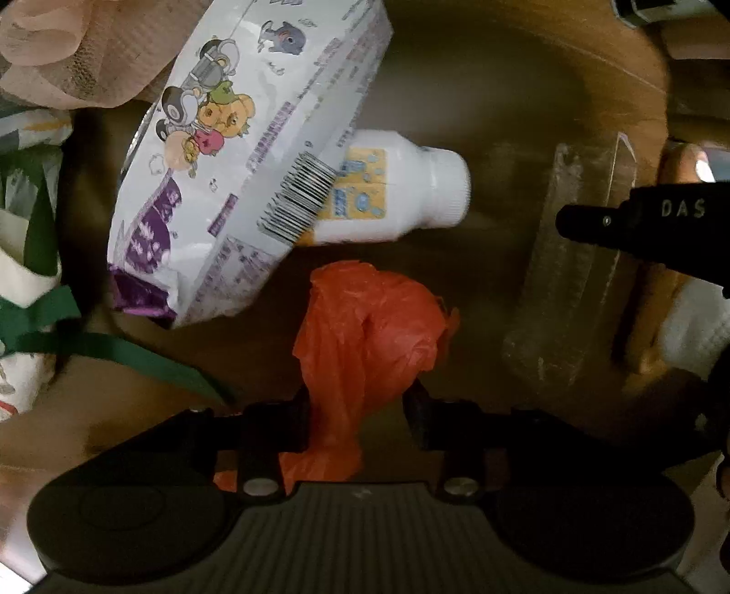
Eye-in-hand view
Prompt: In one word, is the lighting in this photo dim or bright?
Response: Dim

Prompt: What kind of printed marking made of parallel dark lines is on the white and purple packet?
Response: A barcode

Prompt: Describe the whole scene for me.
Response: A dark gripper reaches in from the bottom of the view over a brown surface, with a crumpled orange-red plastic bag between its jaws. Nearby are a white and purple packet with cartoon characters, a white bottle with a yellow label, and a clear plastic piece. Other items, including some dark green ribbon-like strips and pinkish fabric, sit around the edges.

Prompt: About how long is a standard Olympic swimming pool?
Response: 50 metres

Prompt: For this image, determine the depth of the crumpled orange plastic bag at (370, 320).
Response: roughly 12.0 cm

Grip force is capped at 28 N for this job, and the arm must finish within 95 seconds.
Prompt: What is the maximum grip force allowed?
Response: 28 N

